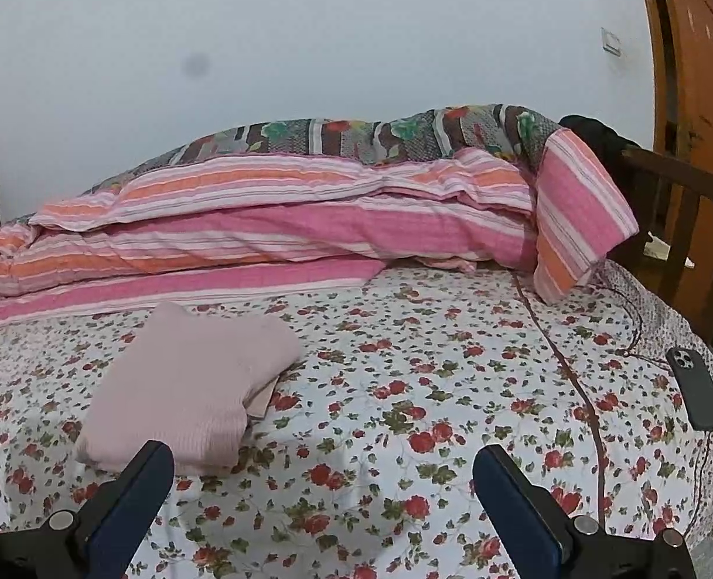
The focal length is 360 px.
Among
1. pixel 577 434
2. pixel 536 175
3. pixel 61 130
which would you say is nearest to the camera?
pixel 577 434

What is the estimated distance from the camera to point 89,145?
31.02 inches

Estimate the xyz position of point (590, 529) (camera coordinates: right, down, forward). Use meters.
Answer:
(0.057, 0.052, 0.057)

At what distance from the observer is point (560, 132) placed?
0.542 meters

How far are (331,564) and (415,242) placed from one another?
0.518 metres

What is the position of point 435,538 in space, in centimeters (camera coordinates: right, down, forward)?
(6.8, 19.4, 23.2)

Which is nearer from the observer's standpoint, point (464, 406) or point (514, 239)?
point (464, 406)

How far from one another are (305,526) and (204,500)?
3.50 inches

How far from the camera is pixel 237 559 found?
0.707ft

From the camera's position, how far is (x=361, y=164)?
709 millimetres

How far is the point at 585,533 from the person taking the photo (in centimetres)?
5.7

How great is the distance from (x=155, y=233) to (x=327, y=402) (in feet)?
1.605

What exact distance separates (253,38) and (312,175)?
422mm

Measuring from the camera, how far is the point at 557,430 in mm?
295

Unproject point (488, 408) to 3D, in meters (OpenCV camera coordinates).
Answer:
(0.133, 0.114, 0.327)

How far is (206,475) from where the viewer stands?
10.43 inches

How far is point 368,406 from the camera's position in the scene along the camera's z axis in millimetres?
335

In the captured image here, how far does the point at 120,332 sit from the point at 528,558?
609mm

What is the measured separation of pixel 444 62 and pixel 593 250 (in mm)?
537

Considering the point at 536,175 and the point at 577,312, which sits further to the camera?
the point at 536,175

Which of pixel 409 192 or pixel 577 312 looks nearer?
pixel 577 312

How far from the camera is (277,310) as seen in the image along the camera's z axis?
54.2cm

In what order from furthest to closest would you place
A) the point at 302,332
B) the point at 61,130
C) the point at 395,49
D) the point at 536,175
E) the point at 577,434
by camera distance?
the point at 61,130
the point at 395,49
the point at 536,175
the point at 302,332
the point at 577,434
